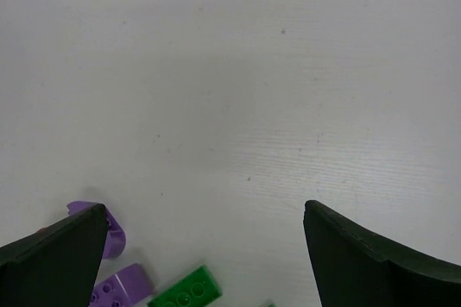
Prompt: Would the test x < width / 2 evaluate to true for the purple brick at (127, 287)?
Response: Yes

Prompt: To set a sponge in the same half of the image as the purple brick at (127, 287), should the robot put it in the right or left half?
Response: Left

